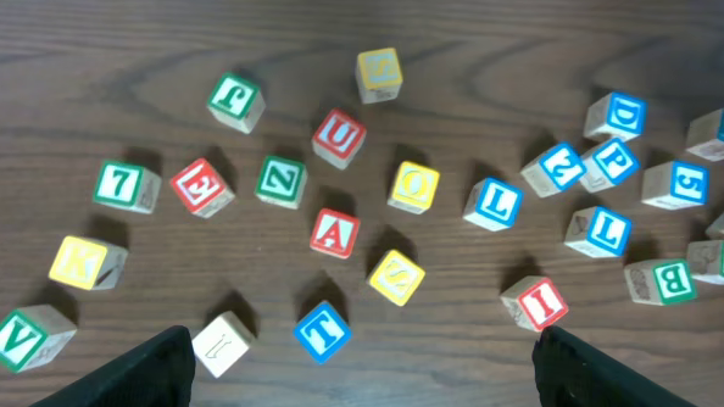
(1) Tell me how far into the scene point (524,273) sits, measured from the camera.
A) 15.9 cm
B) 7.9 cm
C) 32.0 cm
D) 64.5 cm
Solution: C) 32.0 cm
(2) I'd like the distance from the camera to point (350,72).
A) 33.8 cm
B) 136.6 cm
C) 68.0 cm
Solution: A) 33.8 cm
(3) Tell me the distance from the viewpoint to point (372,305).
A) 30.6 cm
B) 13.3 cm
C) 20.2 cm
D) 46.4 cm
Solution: A) 30.6 cm
